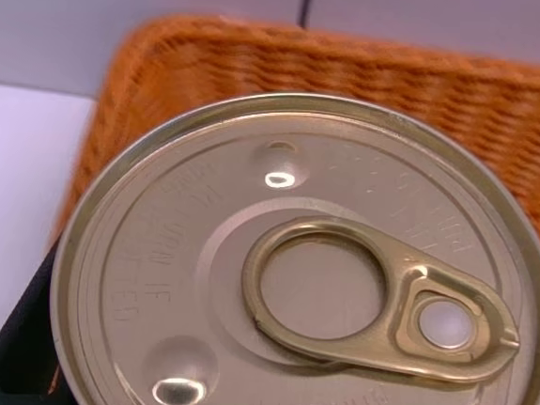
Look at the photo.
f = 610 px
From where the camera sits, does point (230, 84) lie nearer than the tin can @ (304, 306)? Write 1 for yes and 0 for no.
0

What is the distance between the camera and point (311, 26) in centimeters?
31.9 cm

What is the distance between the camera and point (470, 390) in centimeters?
7.9 cm

